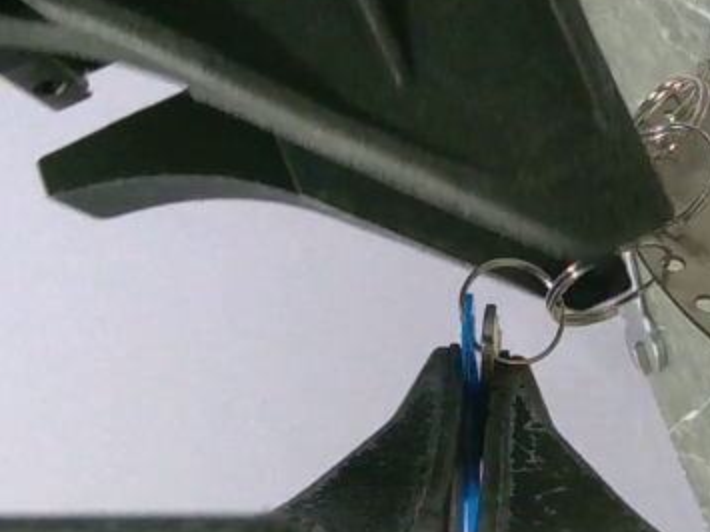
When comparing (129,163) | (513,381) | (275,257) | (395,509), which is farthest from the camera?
(275,257)

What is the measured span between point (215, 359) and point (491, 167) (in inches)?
21.86

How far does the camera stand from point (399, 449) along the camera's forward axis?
99mm

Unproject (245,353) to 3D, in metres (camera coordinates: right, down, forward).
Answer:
(-0.075, 0.063, 0.647)

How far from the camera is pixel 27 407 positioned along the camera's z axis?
2.045 feet

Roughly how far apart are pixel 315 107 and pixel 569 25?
33 millimetres

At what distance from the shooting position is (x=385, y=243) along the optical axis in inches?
26.80

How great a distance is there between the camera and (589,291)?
0.159m

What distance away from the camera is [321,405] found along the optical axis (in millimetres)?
638

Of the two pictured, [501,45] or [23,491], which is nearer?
[501,45]

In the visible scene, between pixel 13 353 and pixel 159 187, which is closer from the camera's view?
pixel 159 187

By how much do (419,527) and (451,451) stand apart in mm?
22

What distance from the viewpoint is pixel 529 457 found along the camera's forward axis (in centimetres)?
9.3

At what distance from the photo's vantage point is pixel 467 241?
164mm

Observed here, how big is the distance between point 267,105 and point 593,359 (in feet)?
1.951

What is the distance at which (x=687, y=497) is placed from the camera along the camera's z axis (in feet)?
2.072

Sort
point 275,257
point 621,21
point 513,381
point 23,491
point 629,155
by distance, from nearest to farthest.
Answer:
point 629,155 → point 513,381 → point 621,21 → point 23,491 → point 275,257

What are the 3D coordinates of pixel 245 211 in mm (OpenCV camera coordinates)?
(-79, -41, 680)

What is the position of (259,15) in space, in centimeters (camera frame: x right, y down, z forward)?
(-1.2, -3.2, 11.3)

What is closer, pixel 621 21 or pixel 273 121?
pixel 273 121

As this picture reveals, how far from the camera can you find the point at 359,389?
0.643 m

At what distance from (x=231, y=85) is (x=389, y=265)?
56.8 centimetres
